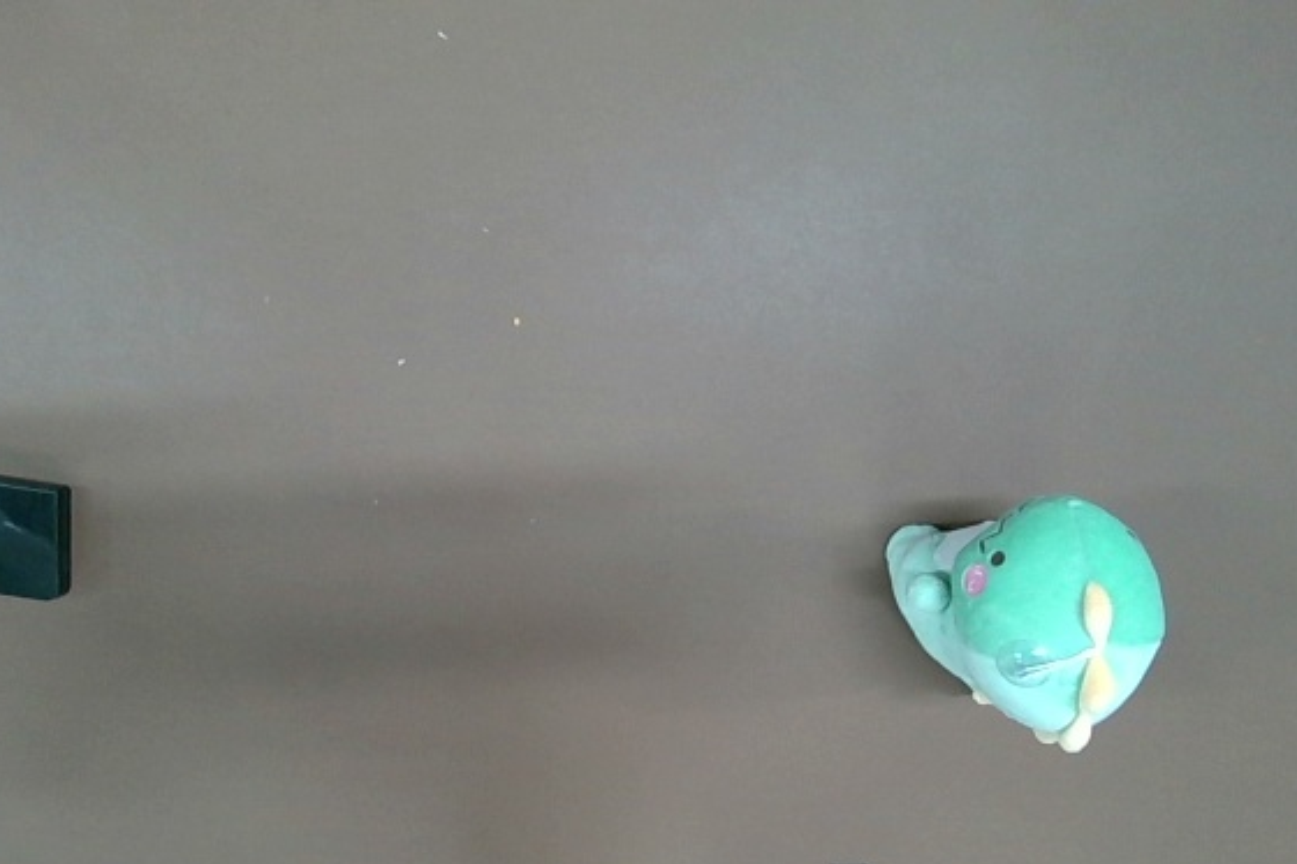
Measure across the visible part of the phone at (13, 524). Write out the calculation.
Physical size ≈ 8.6 cm
Edges: (13, 478), (13, 596)
Size in pixels = 596 - 478 = 118 px
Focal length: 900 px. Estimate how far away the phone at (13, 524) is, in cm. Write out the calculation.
Distance from the camera = focal length · physical size / size in pixels = 900 · 8.6 / 118 = 65.6 cm
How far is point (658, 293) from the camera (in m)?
0.580
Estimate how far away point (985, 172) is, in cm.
55.2
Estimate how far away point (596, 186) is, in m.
0.567
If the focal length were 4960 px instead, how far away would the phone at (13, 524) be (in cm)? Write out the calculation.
Distance from the camera = focal length · physical size / size in pixels = 4960 · 8.6 / 118 = 361.5 cm
